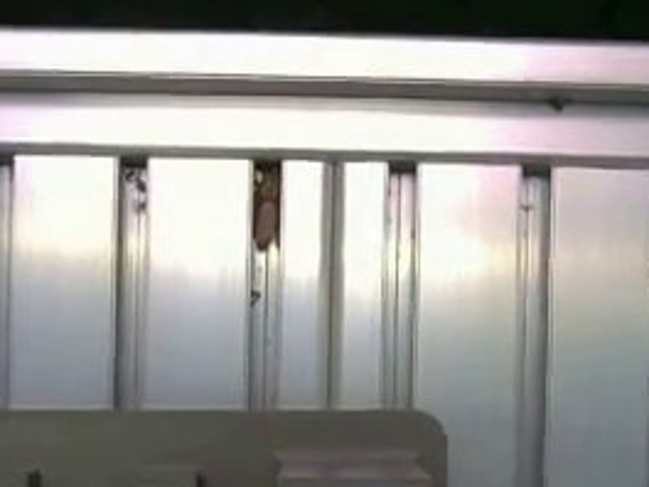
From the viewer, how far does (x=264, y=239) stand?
295 mm

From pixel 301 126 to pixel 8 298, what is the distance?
102mm

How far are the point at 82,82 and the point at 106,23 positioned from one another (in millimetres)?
904

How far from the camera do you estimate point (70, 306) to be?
29.0 centimetres

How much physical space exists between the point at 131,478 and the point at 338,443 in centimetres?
5.9

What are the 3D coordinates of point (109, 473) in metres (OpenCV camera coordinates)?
(-0.062, 0.066, 0.274)

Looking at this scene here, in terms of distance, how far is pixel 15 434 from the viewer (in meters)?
0.275

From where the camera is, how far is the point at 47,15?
1.161 meters

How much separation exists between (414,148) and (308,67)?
0.039 m

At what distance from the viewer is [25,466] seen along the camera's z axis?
273 millimetres

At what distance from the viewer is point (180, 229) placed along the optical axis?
0.962 feet

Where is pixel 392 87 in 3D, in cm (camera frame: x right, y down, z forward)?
(2.0, -4.6, 29.9)

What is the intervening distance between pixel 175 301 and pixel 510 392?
10.3cm

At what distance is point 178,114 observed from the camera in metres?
0.297

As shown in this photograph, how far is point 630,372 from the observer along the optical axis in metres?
0.289

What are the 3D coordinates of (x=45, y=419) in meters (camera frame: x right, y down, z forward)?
(-0.080, 0.051, 0.276)

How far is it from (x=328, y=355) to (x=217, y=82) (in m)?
0.087

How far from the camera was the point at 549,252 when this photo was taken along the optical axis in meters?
0.293
